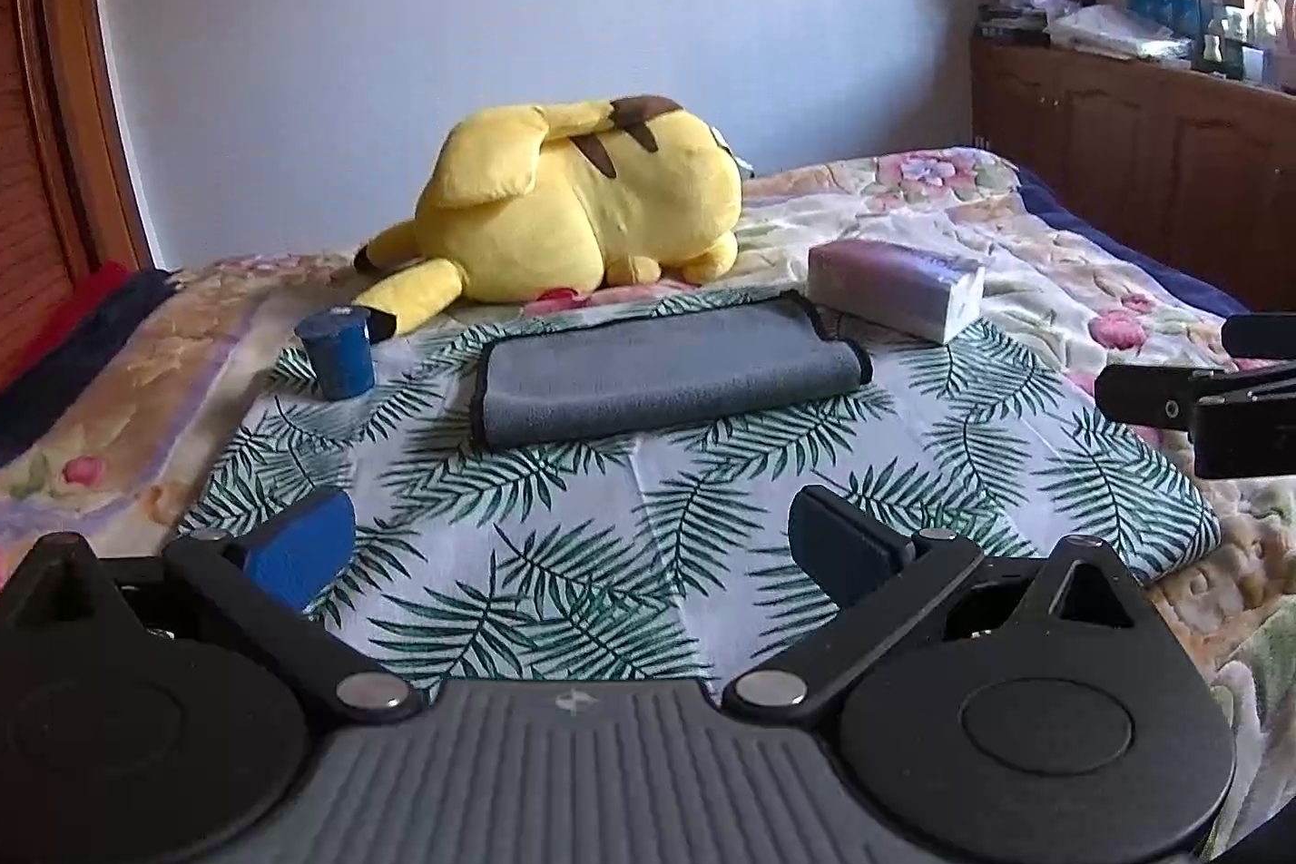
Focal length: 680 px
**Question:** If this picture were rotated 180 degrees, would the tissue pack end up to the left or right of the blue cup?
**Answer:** Left.

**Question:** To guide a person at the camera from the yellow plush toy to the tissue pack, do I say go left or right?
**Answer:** Right.

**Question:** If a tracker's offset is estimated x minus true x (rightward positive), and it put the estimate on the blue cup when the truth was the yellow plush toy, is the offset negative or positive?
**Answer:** Negative.

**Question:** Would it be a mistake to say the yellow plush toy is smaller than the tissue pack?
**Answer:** Yes.

